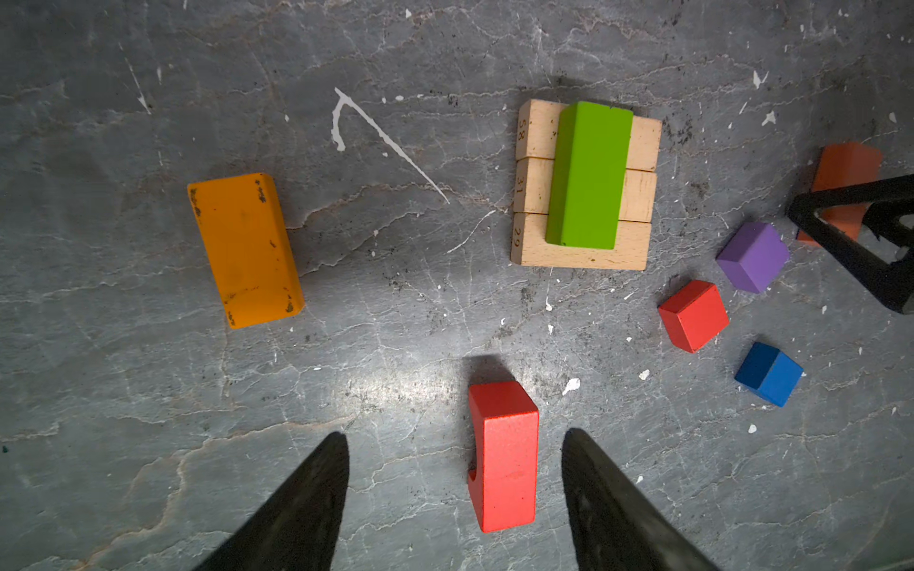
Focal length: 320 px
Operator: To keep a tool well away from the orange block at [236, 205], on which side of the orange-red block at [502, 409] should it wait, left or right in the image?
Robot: Right.
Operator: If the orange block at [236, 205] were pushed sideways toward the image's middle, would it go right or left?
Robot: Right.
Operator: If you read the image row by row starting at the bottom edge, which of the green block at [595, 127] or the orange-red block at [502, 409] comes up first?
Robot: The orange-red block.
